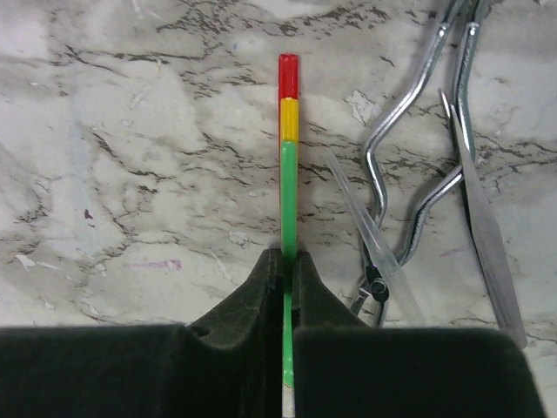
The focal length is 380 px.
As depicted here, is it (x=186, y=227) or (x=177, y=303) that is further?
(x=177, y=303)

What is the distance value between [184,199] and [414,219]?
0.278 ft

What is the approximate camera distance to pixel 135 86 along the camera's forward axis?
4.89 inches

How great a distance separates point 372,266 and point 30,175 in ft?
0.44

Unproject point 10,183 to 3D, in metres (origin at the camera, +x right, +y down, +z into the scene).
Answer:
(-0.104, -0.010, 0.153)

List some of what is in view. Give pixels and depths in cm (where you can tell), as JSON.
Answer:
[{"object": "forceps", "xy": [374, 173], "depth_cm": 12.5}, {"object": "flat metal strip", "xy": [490, 252], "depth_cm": 13.6}, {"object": "clear thin rod", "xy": [372, 239]}, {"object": "green-handled implement", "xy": [288, 192], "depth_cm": 13.0}]

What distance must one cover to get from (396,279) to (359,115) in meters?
0.07

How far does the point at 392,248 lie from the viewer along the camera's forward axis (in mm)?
141

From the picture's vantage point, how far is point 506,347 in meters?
0.03

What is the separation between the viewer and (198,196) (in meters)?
0.14

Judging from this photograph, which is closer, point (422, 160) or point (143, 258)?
point (422, 160)

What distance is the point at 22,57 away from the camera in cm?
12.5

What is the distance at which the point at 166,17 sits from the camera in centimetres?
11.2

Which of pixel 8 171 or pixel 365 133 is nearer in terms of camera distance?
pixel 365 133

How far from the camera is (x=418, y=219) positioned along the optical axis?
0.431ft

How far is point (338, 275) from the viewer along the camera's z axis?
0.499 ft

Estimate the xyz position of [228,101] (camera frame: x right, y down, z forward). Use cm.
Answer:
(-1.6, -3.4, 12.2)

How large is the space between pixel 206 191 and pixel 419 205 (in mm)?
77
